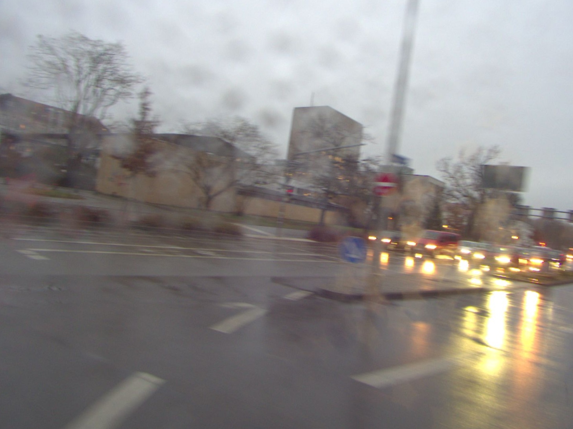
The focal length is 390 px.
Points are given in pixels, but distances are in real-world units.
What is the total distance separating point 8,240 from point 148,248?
343cm

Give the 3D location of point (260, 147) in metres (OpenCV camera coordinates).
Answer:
(-1.84, -4.71, 28.41)

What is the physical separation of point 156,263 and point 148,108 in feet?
38.3

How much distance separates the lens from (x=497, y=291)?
1230 centimetres

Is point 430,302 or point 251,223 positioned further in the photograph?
point 251,223

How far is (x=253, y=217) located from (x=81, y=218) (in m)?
23.6

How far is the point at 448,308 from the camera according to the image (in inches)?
330

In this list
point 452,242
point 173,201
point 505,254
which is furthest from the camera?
point 173,201

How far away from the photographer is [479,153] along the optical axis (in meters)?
71.9

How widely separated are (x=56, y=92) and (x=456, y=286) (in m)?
48.4

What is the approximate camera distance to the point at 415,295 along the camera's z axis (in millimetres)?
9238

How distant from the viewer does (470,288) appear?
11.4 m

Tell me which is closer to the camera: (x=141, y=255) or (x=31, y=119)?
(x=141, y=255)

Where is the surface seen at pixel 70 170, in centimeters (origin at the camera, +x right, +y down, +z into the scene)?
(-2478, -492, 4650)

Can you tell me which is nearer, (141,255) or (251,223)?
(141,255)

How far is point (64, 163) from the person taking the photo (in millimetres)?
45173

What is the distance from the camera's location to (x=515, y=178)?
14.6 m

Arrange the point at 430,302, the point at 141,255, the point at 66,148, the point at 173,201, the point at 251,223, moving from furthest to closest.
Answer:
the point at 66,148 > the point at 173,201 > the point at 251,223 > the point at 141,255 > the point at 430,302

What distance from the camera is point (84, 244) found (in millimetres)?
11042

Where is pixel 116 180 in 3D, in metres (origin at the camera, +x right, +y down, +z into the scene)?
(-16.59, -3.19, 39.23)

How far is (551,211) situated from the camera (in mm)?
54306

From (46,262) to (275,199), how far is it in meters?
42.8

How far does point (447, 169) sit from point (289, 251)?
230 ft
